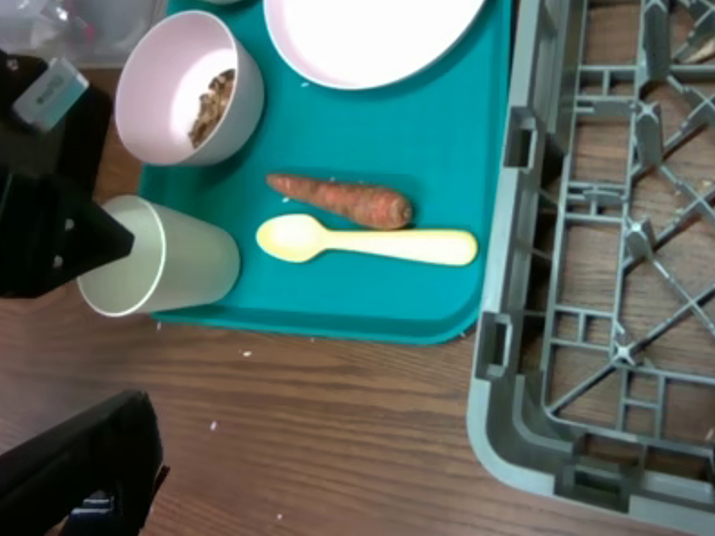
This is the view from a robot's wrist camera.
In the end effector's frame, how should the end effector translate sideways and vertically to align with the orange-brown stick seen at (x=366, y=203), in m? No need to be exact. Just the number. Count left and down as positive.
(0.05, 0.08)
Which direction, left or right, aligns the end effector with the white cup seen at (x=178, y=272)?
left
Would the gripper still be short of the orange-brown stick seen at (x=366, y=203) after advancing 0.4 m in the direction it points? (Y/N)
N
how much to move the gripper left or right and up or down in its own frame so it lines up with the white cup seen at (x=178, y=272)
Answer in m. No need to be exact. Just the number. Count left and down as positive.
(0.17, 0.12)
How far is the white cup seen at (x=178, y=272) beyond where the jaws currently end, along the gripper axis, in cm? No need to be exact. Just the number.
25
